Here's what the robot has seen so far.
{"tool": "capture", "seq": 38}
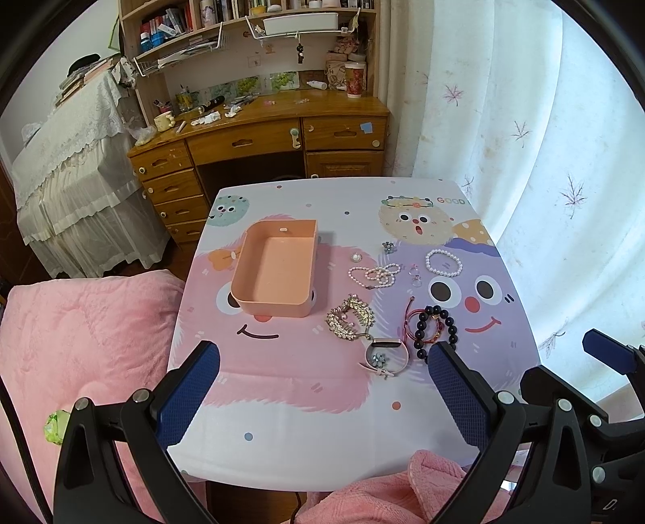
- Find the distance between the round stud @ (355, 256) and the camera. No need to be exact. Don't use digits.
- Four hundred fifty-seven millimetres
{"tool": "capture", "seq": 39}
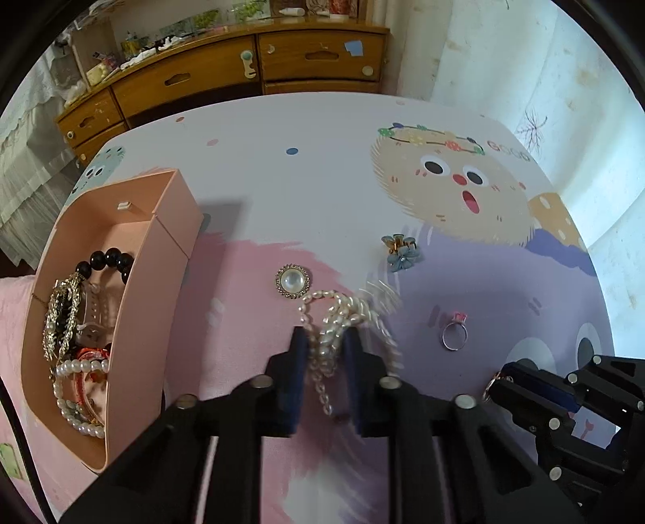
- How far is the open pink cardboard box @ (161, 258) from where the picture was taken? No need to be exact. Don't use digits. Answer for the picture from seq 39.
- One hundred seventeen millimetres
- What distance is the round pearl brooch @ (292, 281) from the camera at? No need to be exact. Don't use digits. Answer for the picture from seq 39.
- One hundred forty-four millimetres
